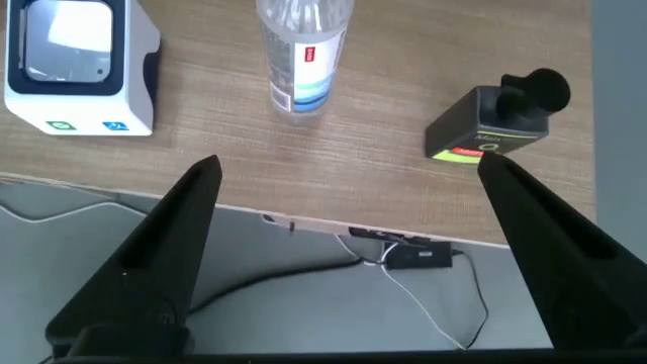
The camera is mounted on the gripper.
How far apart are pixel (260, 262) and pixel (83, 153) in real space, point to point? No need to be exact. 74cm
What's the distance from my viewpoint to pixel (109, 141)? No need to be exact. 31cm
Is pixel (263, 113) in front of pixel (260, 262), as seen from the camera? yes
Estimate the camera's range to pixel (318, 124). No need to be exact. 34cm
Estimate the camera's range to pixel (83, 153). No need to be exact. 31cm
